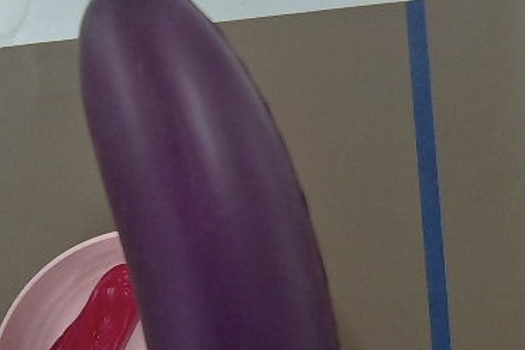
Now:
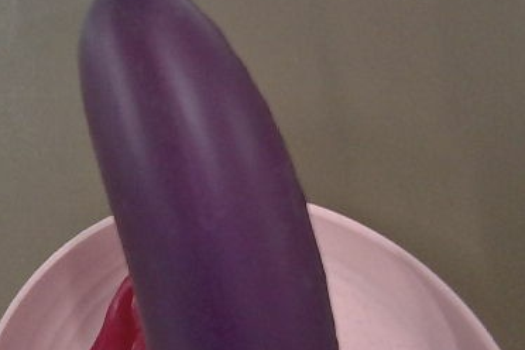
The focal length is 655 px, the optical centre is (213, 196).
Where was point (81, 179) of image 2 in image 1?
[73, 205]
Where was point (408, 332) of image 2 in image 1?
hidden
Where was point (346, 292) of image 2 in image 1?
hidden
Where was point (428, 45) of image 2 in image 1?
[301, 150]
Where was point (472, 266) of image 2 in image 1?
hidden
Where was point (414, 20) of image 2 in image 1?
[295, 133]
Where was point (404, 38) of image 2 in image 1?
[288, 143]
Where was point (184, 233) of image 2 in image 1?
moved
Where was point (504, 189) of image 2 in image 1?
[335, 242]
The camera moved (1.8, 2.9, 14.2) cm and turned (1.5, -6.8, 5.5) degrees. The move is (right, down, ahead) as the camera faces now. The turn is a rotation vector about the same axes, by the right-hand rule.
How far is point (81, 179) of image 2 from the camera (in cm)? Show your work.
Same point in image 1: (73, 205)
Lens distortion: small
With the camera's turn undone = (73, 205) rotated by (-1.5, 6.8, -5.5) degrees = (155, 231)
Shift in x = 155 - 81 = 74 px
Pixels from centre = 155 - 213 = -58 px
Depth = (focal length · move right - pixels from centre · move ahead) / shift = (655 · 1.8 - (-58) · 14.2) / 74 = (1179 - (-823.6)) / 74 = 2002.6 / 74 = 27.1 cm
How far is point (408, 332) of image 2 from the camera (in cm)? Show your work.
Same point in image 1: hidden, so can't triangulate
Depth ≈ 22.0 cm
